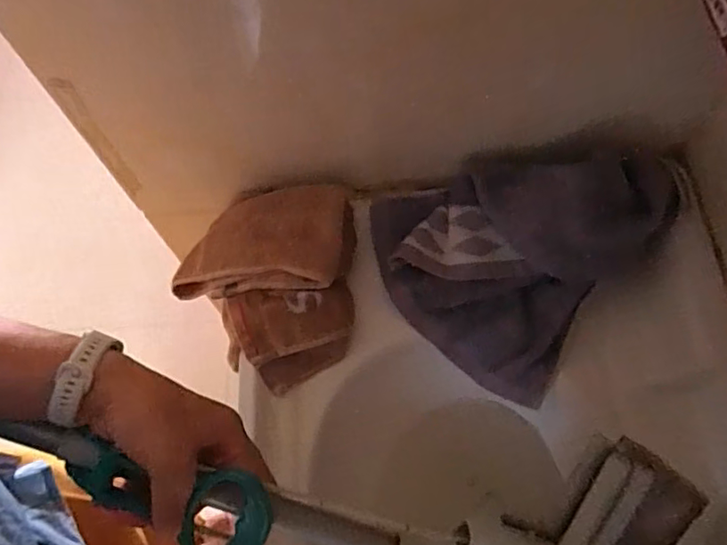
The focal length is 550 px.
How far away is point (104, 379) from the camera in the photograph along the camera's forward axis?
345 mm

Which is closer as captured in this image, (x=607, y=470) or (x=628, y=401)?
(x=607, y=470)

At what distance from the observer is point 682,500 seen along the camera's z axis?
0.381m

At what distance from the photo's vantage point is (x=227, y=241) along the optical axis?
56.1 centimetres

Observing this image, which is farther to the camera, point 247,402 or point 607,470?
point 247,402

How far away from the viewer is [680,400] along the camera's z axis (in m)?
0.506

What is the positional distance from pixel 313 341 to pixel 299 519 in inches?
7.22

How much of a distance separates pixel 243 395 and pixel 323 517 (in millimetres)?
171

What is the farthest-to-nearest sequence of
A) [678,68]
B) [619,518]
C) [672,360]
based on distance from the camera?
[672,360]
[678,68]
[619,518]

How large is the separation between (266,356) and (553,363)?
285 mm

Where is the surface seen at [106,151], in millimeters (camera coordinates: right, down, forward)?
(-251, -118, 535)

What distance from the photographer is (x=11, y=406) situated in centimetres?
34.4

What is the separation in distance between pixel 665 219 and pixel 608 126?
9.9cm

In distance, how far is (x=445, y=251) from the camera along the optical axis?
21.97 inches

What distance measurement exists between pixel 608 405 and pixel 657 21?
343 mm

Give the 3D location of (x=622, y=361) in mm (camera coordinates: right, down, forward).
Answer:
(249, 85, 527)

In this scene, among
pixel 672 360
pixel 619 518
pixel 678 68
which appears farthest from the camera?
pixel 672 360

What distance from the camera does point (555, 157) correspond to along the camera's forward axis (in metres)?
0.525

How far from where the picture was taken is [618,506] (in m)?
0.372

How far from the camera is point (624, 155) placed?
0.504 meters

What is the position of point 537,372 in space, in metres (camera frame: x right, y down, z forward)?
(0.176, 0.101, 0.553)

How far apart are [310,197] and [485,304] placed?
0.208 meters

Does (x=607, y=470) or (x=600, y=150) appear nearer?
(x=607, y=470)
